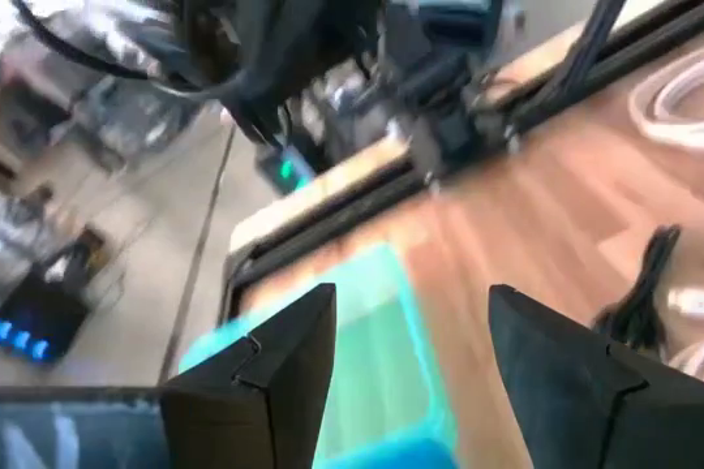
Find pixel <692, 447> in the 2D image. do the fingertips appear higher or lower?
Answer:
higher
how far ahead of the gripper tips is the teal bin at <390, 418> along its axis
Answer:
19 centimetres
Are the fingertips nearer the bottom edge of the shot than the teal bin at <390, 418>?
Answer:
no
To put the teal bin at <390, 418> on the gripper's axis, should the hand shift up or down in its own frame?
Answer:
down
